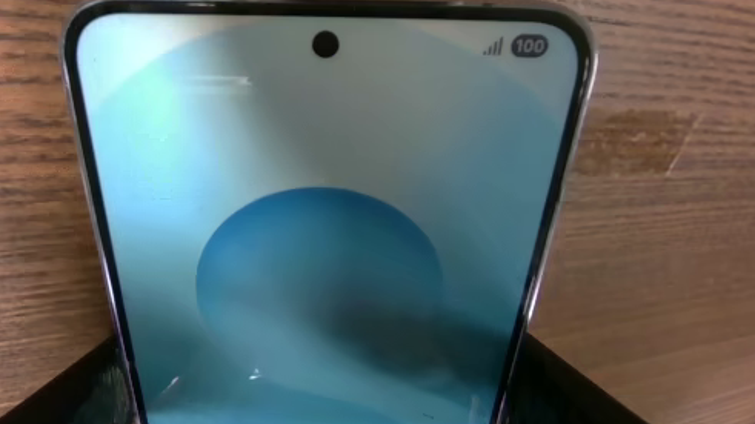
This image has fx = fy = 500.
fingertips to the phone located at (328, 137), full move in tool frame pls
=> Reaching the phone located at (328, 137) means the fingers travel 0.2 cm right, 4.9 cm up and 1.0 cm back.
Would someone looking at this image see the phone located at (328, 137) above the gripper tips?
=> Yes.
